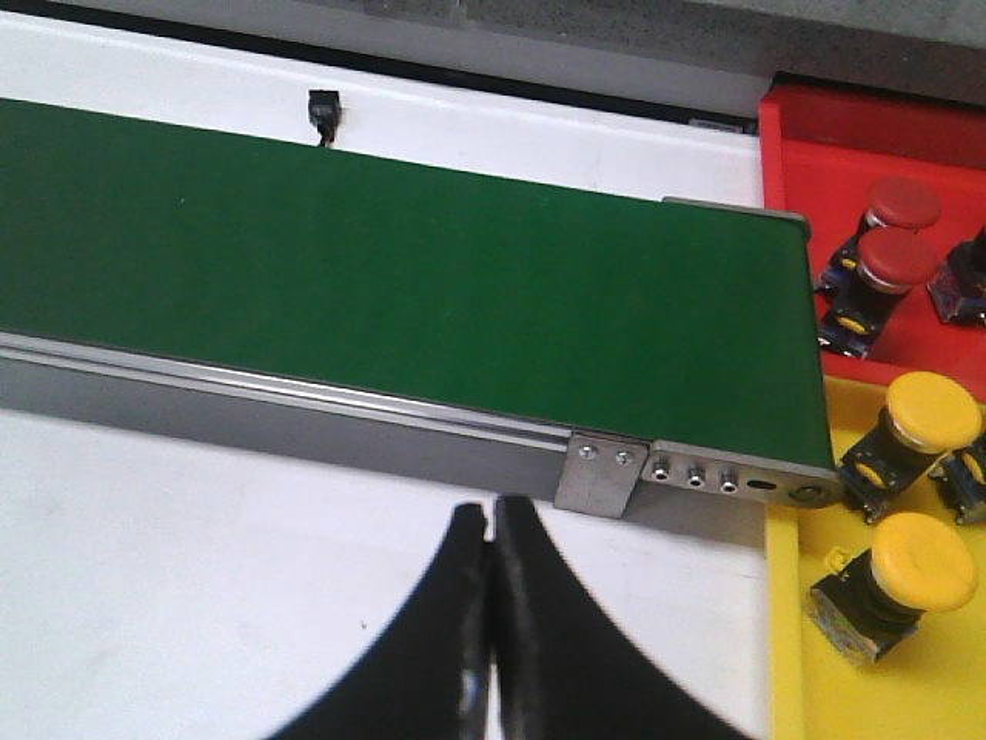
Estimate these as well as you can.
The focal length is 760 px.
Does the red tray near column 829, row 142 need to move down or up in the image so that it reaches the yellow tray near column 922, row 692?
Down.
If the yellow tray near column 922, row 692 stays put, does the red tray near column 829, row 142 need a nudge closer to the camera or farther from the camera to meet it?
Closer.
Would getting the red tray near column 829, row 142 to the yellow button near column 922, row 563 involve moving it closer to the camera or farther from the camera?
Closer.
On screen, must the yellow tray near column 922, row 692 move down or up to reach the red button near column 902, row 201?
Up.
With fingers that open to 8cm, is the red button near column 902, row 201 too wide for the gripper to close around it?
Nope.
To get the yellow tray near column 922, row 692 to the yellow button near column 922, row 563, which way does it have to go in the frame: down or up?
Up.
